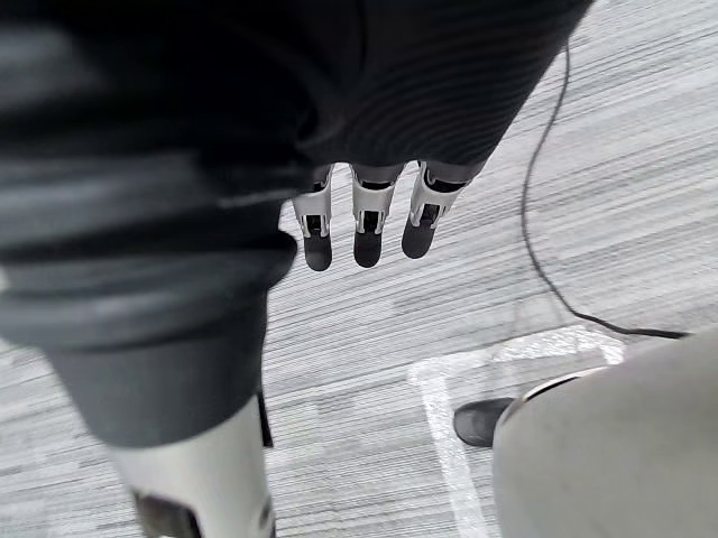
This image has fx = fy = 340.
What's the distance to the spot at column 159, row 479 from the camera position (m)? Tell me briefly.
Maybe 0.06 metres.
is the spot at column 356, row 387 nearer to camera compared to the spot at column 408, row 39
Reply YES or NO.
NO
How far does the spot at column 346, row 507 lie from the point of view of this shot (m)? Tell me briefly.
The spot at column 346, row 507 sits about 0.55 metres away.
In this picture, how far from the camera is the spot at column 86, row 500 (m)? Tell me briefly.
It's 0.70 metres away.
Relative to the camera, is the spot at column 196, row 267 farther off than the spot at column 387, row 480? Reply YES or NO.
NO
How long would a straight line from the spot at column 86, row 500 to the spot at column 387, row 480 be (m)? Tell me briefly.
The distance is about 0.64 metres.
